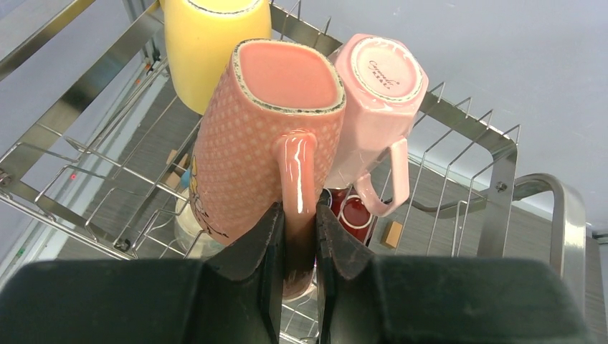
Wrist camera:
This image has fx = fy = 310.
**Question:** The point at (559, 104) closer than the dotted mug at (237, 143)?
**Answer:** no

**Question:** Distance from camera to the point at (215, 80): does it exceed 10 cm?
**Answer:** yes

